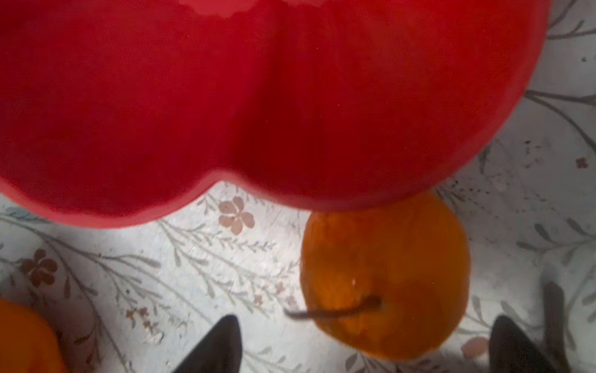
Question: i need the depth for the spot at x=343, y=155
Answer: 9.8 centimeters

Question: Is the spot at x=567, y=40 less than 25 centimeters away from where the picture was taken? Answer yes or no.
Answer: yes

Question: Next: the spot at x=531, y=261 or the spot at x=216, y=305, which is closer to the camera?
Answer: the spot at x=531, y=261

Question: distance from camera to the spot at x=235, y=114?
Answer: 11.6 centimeters

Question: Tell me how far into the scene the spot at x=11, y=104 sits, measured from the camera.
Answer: 12.1 centimeters

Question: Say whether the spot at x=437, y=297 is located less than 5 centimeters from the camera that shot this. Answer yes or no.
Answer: no

